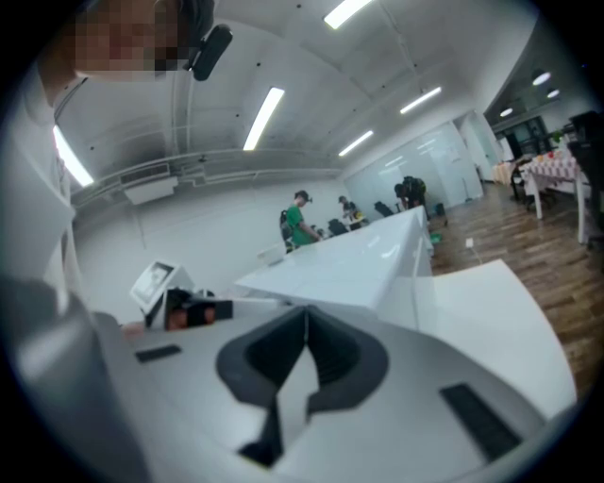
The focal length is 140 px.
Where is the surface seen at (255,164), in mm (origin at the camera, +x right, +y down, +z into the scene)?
(-1322, -1918, 3418)

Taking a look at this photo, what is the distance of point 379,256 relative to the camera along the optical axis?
0.471 ft

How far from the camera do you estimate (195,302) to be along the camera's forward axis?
4.55 inches

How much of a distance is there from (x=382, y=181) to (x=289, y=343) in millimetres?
5533

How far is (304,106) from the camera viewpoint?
2.63m

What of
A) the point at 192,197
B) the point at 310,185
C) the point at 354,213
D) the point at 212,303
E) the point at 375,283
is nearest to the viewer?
the point at 375,283

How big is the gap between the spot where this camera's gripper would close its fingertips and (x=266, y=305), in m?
0.04

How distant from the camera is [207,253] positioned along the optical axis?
8.344 ft

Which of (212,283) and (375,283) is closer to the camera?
(375,283)

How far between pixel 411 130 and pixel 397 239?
5.43 metres

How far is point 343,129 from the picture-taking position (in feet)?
12.62

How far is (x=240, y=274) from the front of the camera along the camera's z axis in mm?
2824

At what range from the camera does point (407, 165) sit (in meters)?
3.67

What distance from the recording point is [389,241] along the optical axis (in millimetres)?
172

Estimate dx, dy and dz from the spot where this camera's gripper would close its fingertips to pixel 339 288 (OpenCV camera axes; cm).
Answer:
(3.7, -0.8, 1.1)

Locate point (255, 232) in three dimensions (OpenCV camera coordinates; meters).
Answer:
(-1.170, -0.102, 3.225)

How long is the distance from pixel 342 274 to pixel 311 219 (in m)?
4.20

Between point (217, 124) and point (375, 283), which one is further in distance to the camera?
point (217, 124)

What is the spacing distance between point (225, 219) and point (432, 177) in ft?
18.85

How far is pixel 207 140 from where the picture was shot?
229.2cm

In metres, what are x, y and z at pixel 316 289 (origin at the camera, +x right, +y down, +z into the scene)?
(0.011, 0.053, 0.137)

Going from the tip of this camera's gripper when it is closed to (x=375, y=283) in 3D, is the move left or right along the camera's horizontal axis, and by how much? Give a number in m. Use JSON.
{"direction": "right", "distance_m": 0.059}

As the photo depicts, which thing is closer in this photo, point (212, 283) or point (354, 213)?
point (212, 283)

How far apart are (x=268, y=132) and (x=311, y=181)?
2.15m

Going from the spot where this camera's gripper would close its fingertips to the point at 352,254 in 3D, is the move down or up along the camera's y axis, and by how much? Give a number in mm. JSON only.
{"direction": "up", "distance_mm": 28}

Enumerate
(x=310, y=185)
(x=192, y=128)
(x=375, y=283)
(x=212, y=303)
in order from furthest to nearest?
(x=310, y=185), (x=192, y=128), (x=212, y=303), (x=375, y=283)

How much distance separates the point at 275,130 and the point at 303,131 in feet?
3.03
